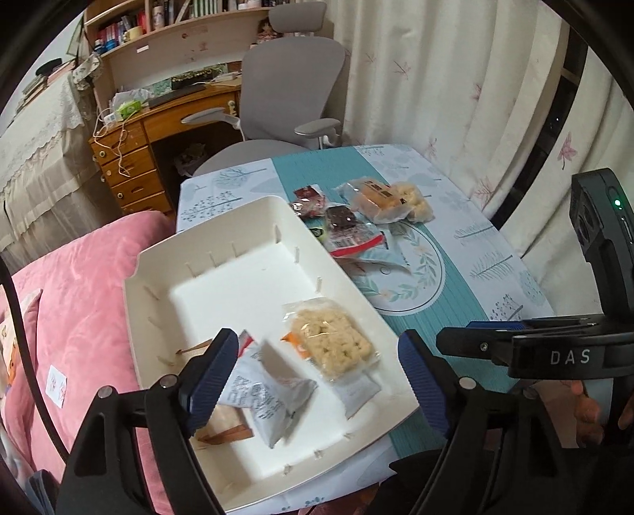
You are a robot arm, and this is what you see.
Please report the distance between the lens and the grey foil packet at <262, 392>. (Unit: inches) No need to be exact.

8

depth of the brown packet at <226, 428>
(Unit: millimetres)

217

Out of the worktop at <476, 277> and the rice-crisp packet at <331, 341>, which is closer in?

rice-crisp packet

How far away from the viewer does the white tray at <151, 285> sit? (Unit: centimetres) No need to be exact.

31

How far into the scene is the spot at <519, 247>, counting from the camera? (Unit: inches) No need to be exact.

16

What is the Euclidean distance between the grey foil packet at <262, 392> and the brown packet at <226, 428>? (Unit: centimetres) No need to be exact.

7

